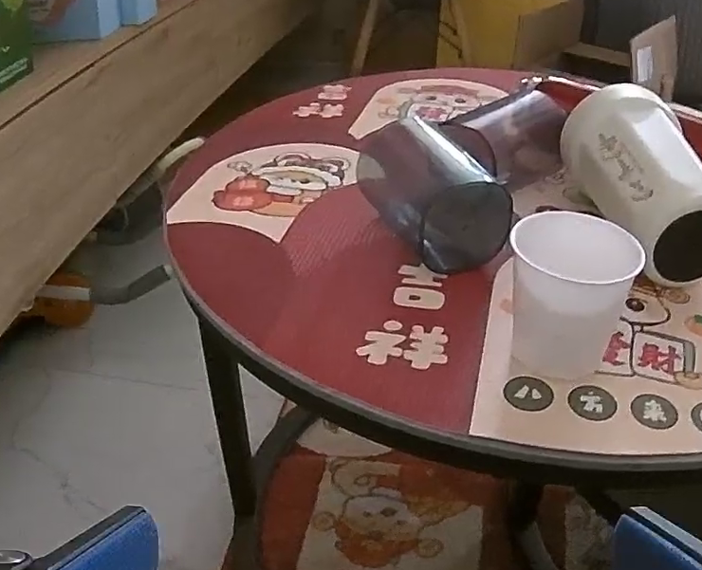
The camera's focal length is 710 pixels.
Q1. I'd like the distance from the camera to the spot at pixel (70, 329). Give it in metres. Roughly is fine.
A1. 1.14 m

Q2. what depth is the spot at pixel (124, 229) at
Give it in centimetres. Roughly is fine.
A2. 130 cm

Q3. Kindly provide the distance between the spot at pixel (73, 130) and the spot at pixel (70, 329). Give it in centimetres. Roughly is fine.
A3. 39 cm

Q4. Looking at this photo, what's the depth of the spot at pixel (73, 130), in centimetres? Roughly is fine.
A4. 89 cm

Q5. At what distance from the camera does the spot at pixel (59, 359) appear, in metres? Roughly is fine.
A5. 1.09 m

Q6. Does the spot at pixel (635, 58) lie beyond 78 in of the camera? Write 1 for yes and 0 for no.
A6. 0

